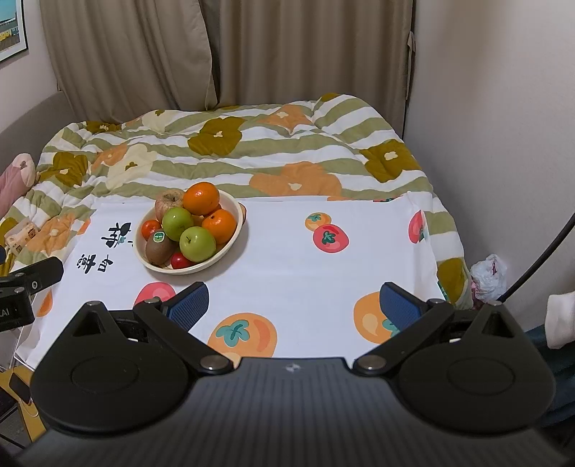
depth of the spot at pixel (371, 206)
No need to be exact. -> 49 cm
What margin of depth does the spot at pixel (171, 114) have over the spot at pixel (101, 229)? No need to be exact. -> 75 cm
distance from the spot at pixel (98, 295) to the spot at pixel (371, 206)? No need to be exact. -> 52 cm
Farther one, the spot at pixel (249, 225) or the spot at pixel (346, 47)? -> The spot at pixel (346, 47)
